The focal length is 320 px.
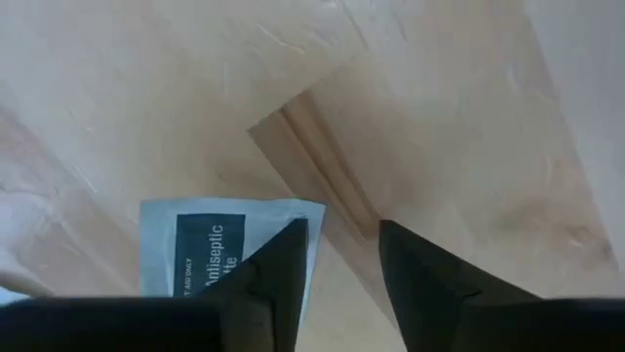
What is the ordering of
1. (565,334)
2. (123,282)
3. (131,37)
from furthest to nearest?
(123,282)
(131,37)
(565,334)

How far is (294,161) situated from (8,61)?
8.1cm

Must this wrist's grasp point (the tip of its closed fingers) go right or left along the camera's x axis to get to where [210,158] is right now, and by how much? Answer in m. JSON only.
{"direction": "left", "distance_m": 0.042}

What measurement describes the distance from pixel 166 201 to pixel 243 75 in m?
0.046

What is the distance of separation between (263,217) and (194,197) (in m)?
0.022

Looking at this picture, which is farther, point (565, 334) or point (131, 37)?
point (131, 37)

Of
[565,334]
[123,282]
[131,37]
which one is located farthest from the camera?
[123,282]

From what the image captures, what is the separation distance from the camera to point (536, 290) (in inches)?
4.58

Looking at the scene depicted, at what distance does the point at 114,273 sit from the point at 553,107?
0.150 meters

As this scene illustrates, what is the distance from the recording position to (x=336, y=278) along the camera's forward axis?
110mm

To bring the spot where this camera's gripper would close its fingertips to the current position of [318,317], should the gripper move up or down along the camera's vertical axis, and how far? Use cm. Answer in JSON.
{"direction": "down", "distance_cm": 3.2}

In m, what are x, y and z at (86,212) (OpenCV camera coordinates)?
(-0.071, 0.011, 0.098)

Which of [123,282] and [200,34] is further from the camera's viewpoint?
[123,282]

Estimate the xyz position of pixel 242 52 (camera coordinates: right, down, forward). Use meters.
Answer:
(-0.020, -0.034, 0.086)

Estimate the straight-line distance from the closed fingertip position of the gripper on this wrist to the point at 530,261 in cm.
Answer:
6.8

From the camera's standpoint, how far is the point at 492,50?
8.9cm

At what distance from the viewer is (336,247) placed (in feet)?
0.349

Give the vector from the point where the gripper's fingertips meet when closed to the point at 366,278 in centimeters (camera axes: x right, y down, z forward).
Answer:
(0.8, 1.7, 0.2)

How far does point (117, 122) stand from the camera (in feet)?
0.297

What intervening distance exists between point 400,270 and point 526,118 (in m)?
0.061

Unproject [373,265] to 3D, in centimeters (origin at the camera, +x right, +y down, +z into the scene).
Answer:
(2.0, 3.0, 10.9)

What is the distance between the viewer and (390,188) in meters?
0.101

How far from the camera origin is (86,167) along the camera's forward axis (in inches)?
3.70

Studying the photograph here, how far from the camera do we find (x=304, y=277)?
0.322 ft

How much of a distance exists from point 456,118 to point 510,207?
0.122 feet

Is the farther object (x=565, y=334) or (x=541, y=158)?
(x=541, y=158)

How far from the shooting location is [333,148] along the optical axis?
0.096m
